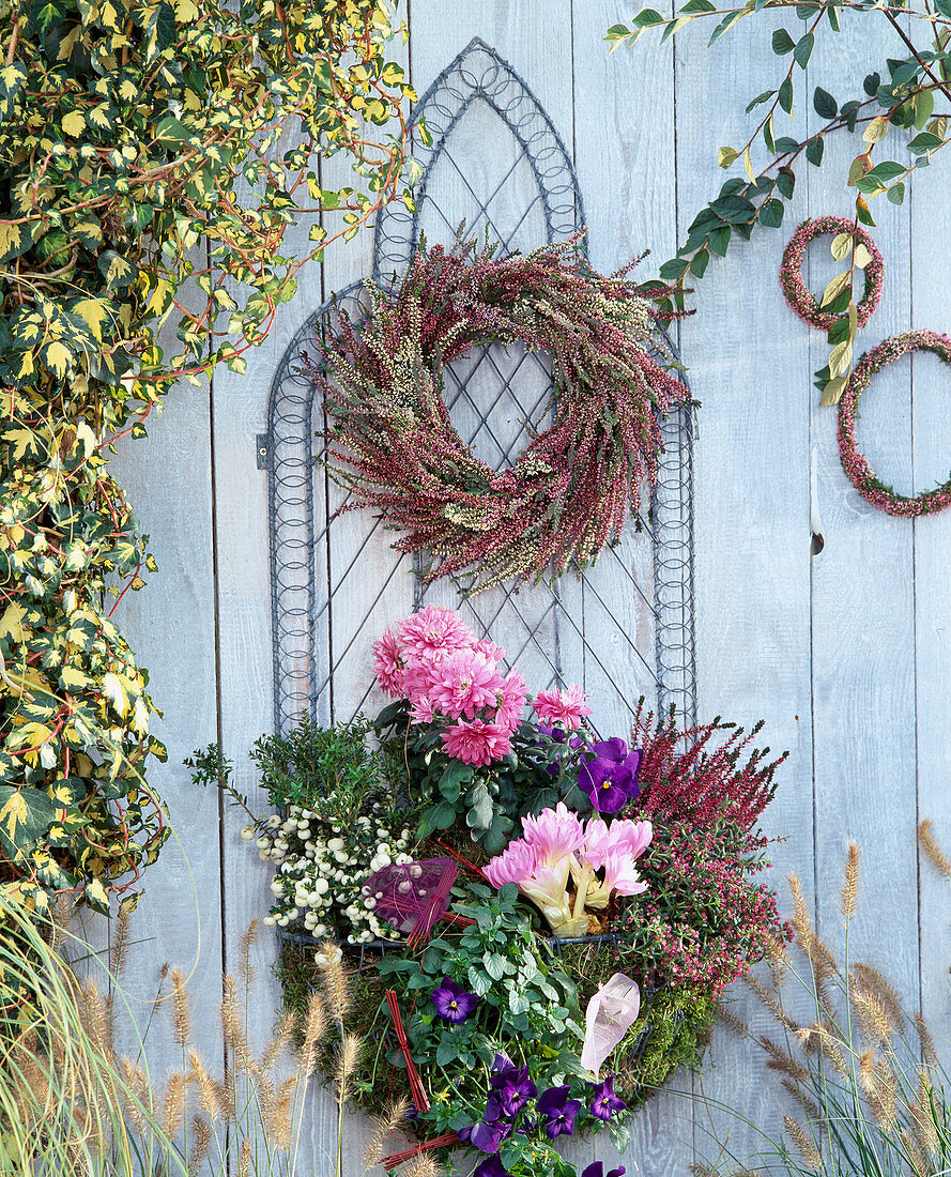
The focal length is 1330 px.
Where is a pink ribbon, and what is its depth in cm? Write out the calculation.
Pixel: (609, 1020)
Endpoints: (587, 1069), (627, 977)
Size in pixels = sqrt((627 - 587)**2 + (1069 - 977)**2) = 100 px
Real size ~ 8.1 cm
Distance = focal length * real size / size in pixels = 1330 * 8.1 / 100 = 107.7 cm
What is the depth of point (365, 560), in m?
1.23
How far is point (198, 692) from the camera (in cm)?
121.9
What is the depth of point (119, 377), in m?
1.10
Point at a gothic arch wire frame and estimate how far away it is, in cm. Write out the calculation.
Pixel: (301, 411)
Endpoints: (362, 703), (484, 44)
Size in pixels = sqrt((484 - 362)**2 + (703 - 44)**2) = 670 px
Real size ~ 62.1 cm
Distance = focal length * real size / size in pixels = 1330 * 62.1 / 670 = 123.3 cm
